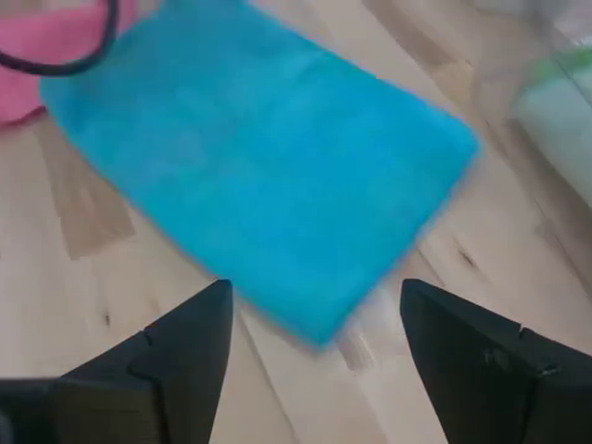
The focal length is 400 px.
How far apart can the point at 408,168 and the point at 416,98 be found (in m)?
0.067

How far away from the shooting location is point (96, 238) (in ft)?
0.885

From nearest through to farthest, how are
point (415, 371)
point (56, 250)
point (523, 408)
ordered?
point (523, 408)
point (415, 371)
point (56, 250)

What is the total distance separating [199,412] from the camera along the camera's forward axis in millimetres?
76

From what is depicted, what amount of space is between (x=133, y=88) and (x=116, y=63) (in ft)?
0.114

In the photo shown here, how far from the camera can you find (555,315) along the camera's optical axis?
24.9 cm

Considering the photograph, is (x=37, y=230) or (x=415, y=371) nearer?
(x=415, y=371)

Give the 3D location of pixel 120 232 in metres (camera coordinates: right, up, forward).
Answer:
(-0.121, -0.007, 0.272)

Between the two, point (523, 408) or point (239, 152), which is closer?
point (523, 408)

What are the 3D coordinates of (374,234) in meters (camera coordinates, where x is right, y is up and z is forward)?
(0.051, -0.009, 0.268)

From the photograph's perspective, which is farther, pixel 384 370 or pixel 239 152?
pixel 239 152

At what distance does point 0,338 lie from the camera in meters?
0.239

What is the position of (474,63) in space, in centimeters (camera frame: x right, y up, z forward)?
(15.0, 13.4, 34.4)

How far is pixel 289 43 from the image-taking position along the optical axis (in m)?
0.345

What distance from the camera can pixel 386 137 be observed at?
0.300 meters

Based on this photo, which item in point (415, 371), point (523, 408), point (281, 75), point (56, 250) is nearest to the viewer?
point (523, 408)

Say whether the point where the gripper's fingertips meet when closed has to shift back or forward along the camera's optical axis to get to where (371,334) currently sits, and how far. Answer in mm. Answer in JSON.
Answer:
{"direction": "forward", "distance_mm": 133}

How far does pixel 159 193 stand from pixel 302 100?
131 millimetres

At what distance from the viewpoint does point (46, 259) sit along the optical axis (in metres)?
0.262

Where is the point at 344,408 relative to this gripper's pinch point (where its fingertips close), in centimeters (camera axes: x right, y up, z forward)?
(2.1, -8.5, 11.5)

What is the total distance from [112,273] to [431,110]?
25.9 cm

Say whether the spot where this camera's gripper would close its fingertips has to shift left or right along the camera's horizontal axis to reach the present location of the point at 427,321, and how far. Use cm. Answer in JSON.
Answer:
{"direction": "right", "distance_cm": 2.4}

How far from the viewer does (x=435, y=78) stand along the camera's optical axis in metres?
0.336

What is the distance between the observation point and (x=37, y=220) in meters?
0.276

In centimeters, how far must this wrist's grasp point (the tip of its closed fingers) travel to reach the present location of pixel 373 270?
15.5

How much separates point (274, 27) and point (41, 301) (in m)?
0.286

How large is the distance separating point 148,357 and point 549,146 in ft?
0.993
